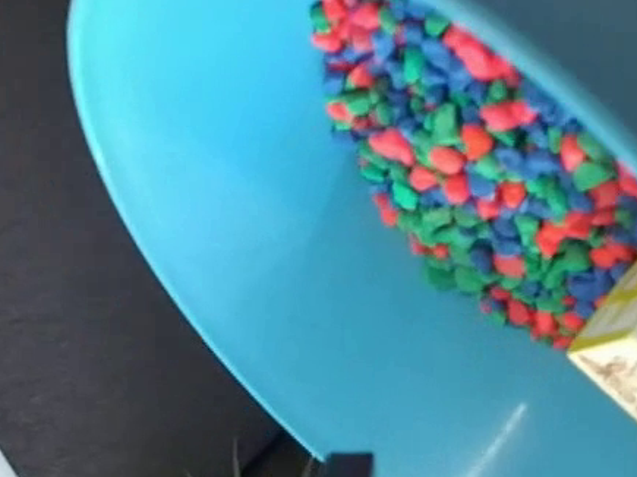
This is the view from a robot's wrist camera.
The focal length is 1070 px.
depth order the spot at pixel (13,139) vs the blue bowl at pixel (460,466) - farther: The spot at pixel (13,139).
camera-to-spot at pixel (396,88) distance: 256 mm.
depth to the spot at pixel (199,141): 264 mm.
